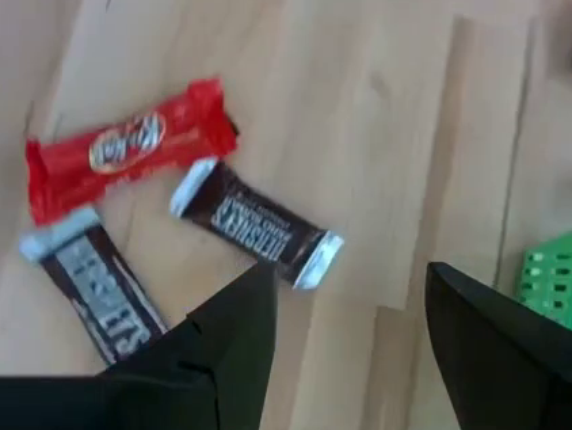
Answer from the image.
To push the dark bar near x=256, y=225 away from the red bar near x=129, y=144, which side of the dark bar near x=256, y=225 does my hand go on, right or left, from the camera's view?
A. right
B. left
B

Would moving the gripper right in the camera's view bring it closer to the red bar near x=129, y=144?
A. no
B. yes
A

